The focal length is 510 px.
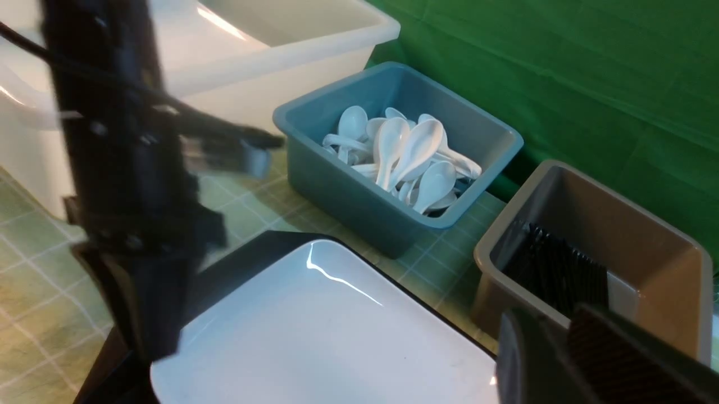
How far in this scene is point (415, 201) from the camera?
0.628 meters

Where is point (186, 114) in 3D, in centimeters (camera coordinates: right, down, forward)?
(-9.9, -5.3, 27.6)

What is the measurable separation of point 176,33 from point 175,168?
1.931 ft

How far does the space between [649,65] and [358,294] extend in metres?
0.431

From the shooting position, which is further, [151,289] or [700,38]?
[700,38]

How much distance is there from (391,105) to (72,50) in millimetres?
570

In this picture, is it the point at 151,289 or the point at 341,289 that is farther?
the point at 341,289

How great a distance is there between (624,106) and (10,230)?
0.669m

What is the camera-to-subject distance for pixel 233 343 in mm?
427

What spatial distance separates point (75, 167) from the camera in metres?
0.262

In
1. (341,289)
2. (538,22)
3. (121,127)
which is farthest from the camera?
(538,22)

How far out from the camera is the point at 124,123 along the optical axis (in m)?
0.253

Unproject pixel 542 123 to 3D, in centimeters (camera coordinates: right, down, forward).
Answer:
(23.3, -11.9, 69.0)

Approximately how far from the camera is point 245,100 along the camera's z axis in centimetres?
55.0

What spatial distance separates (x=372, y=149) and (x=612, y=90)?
303 millimetres

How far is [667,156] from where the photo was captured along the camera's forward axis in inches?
24.66

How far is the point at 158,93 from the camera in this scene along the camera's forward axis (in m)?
0.262

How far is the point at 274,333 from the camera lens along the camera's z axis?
44.9 cm

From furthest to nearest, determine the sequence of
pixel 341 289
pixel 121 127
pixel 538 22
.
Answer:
pixel 538 22 → pixel 341 289 → pixel 121 127

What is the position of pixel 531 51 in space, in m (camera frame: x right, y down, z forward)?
(0.209, -0.206, 0.661)

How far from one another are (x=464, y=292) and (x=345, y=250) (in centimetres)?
15.1

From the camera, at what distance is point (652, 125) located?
621 millimetres

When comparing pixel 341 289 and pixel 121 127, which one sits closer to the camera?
pixel 121 127
